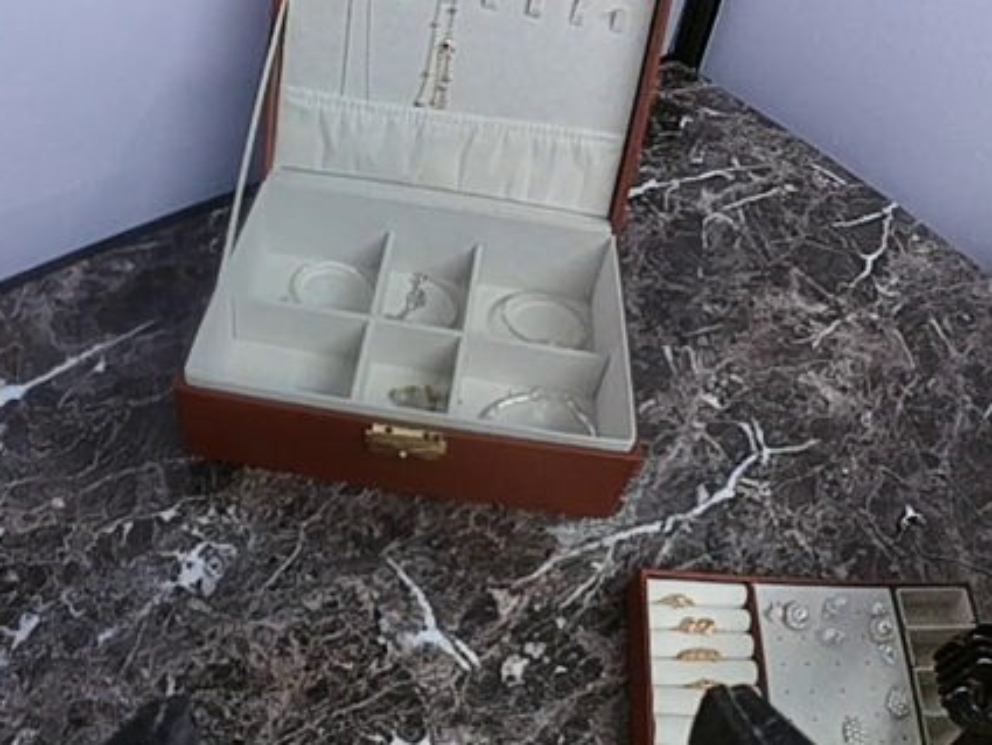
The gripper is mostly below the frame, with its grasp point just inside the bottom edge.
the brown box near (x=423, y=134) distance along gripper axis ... 0.431 m
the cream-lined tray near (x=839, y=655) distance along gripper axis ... 0.181 m
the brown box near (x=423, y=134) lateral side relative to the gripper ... left
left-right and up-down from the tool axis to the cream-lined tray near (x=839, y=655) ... right by 0.199 m; down by 0.207 m
